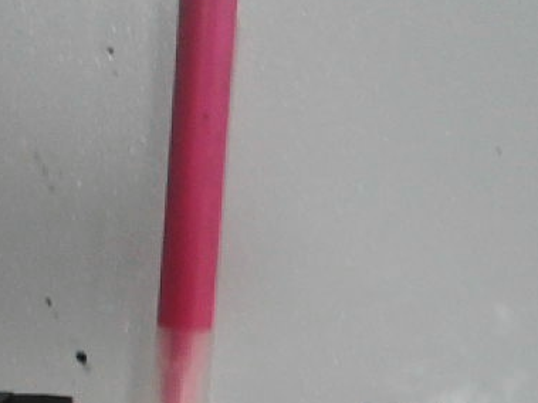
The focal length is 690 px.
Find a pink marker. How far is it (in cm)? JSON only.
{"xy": [192, 337], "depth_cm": 19.6}
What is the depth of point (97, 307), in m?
0.200
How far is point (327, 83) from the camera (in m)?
0.199
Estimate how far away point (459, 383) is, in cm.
20.3
